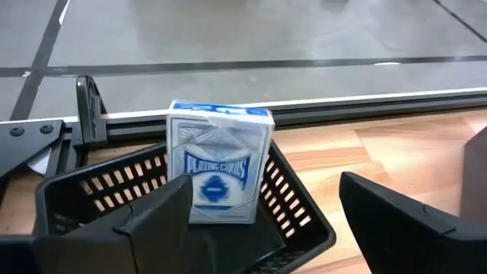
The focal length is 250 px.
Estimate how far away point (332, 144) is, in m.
0.27
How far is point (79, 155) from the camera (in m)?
0.21
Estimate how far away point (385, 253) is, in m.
0.08
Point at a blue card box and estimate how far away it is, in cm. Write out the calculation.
Pixel: (219, 164)
Endpoints: (168, 161), (263, 168)
Size in the image = sqrt((263 - 168)**2 + (168 - 161)**2) = 95 px
Actual size ~ 6.5 cm
Distance = focal length * actual size / size in the image = 250 * 6.5 / 95 = 17.1 cm
